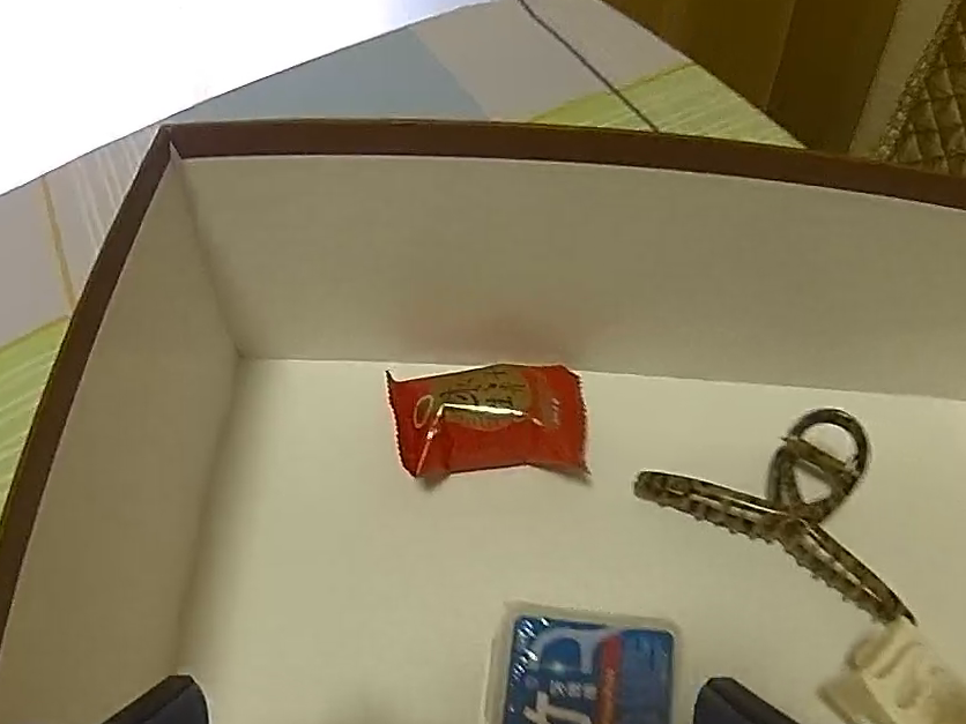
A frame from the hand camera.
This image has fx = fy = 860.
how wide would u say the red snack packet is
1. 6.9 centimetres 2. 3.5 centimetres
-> 2
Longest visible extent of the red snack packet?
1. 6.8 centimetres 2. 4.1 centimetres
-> 1
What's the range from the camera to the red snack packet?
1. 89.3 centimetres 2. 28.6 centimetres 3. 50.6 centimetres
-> 2
